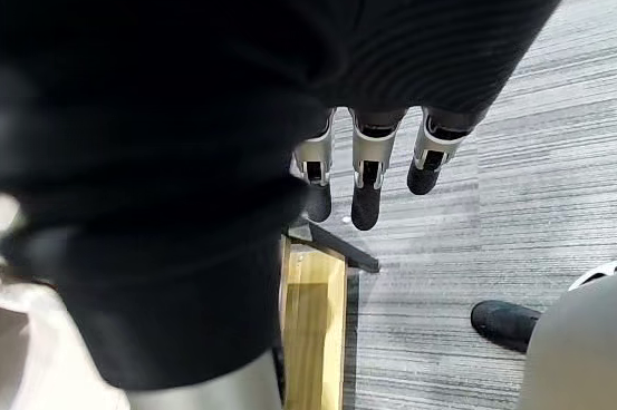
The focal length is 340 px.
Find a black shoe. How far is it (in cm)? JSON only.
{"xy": [502, 322], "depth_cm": 51.1}
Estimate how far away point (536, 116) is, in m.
0.578
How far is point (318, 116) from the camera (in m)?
0.062
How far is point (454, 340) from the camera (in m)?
0.551
